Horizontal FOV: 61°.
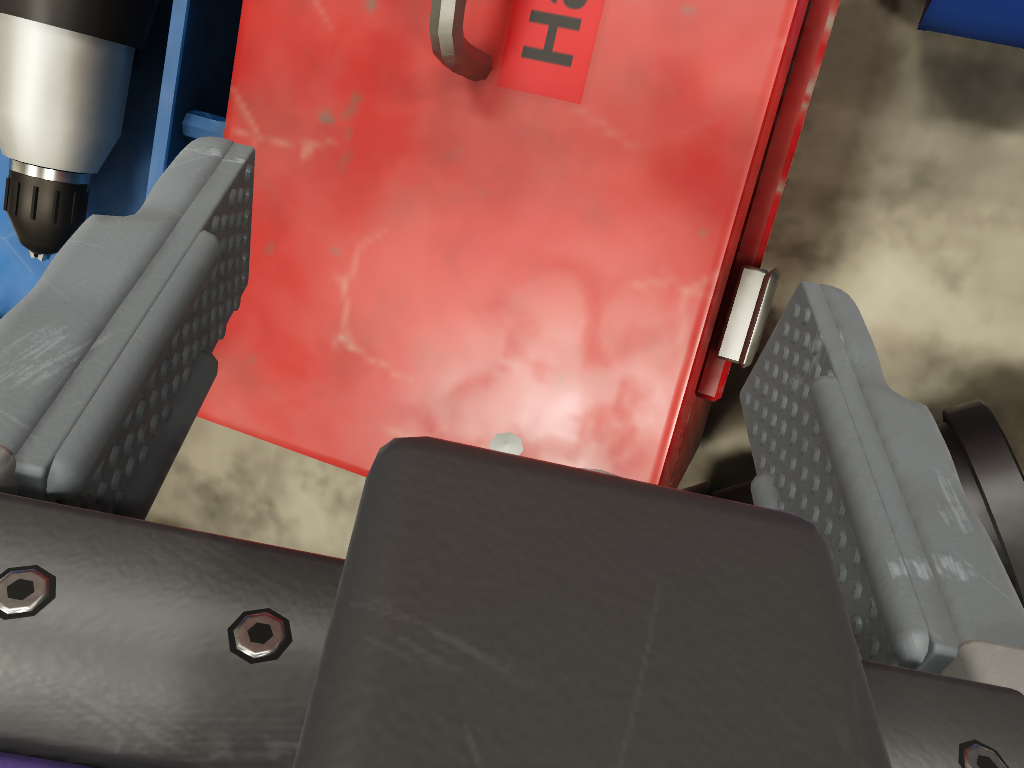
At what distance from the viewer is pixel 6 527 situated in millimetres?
69

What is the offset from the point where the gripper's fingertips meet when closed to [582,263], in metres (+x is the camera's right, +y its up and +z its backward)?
(0.021, 0.019, -0.117)

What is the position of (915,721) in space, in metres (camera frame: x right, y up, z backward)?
(0.035, -0.029, -0.076)

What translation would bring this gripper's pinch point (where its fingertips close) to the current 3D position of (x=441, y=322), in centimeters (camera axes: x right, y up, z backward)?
(-2.5, 0.2, -13.6)

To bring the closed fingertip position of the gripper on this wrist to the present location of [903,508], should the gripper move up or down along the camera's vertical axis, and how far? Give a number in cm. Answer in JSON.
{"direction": "down", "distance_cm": 3.5}

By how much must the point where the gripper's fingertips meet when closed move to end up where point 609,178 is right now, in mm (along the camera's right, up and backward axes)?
(29, 44, -110)

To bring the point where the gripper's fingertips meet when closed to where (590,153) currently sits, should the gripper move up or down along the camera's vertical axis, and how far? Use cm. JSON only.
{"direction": "up", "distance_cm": 5.2}

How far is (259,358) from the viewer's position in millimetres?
318

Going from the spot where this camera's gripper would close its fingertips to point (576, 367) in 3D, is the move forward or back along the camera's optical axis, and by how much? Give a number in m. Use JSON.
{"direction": "forward", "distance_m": 0.123}

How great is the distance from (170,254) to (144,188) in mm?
452

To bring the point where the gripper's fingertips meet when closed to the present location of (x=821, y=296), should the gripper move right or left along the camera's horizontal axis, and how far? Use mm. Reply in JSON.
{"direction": "right", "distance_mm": 52}

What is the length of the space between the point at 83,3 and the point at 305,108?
0.745 feet

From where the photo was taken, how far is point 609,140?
0.265m

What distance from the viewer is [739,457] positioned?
17.27 inches

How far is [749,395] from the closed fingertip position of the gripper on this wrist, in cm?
4.9

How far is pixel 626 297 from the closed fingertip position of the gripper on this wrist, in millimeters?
120

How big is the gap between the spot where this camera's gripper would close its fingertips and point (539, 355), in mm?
127

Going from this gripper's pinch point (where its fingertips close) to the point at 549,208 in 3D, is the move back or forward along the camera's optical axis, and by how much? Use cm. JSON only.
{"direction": "forward", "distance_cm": 11.7}

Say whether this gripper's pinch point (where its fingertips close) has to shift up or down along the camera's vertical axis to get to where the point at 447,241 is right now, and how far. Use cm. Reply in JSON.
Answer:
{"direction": "up", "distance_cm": 2.8}

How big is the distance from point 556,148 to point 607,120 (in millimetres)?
18
